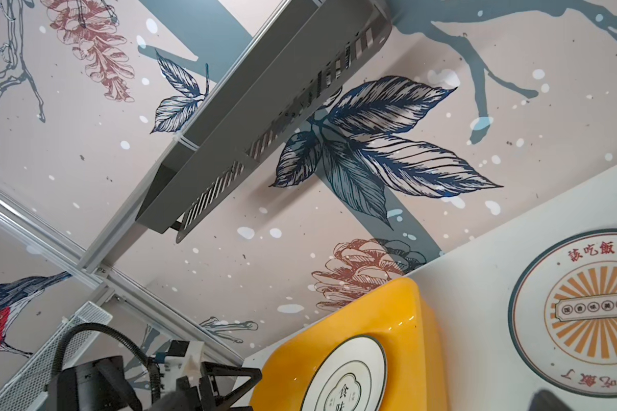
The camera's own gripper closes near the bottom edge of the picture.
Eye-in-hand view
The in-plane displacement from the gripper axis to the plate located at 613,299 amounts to 263 millimetres to the right and 146 millimetres down.
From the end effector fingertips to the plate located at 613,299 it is 367 millimetres.
